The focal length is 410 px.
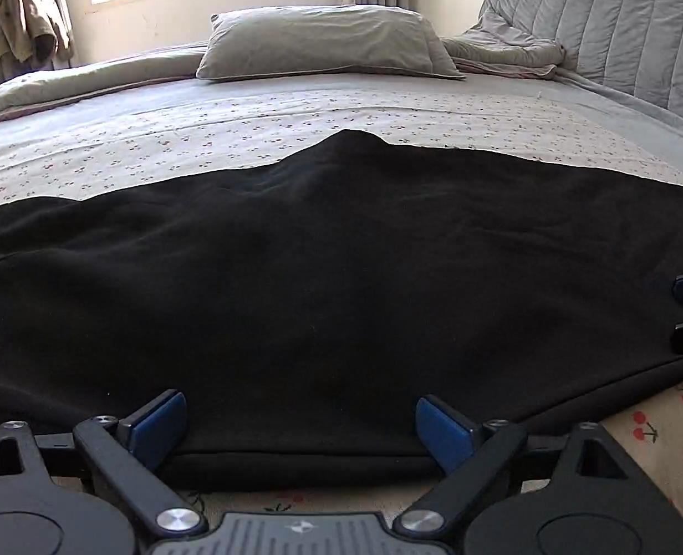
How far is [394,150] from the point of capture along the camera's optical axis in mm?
336

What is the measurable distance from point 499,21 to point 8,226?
6.137 feet

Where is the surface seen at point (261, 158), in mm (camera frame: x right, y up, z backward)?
(-75, 115, -381)

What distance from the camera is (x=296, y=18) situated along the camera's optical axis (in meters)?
0.913

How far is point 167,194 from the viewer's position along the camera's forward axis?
0.266 m

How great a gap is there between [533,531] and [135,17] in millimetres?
2712

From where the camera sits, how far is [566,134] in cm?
57.6

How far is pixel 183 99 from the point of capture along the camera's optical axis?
697 mm

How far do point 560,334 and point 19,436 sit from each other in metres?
0.215

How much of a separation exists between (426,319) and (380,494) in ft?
0.281

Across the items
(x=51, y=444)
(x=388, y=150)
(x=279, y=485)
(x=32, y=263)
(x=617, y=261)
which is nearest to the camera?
(x=51, y=444)

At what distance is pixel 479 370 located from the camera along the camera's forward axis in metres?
0.165

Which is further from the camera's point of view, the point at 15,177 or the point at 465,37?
the point at 465,37

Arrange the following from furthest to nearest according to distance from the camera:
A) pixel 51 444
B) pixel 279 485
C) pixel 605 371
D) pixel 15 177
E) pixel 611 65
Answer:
pixel 611 65, pixel 15 177, pixel 605 371, pixel 279 485, pixel 51 444

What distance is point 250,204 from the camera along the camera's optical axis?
249 millimetres

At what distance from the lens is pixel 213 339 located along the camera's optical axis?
0.540 feet

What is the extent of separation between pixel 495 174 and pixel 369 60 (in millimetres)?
713

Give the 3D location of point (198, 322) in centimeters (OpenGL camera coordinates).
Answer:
(-6.1, -1.9, -17.0)

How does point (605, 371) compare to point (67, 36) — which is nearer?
point (605, 371)

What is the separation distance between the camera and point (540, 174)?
1.159ft

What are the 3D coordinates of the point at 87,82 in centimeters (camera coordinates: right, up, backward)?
(-69.9, 57.2, -91.5)

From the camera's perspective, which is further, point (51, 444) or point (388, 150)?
point (388, 150)

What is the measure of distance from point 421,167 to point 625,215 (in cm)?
19.7
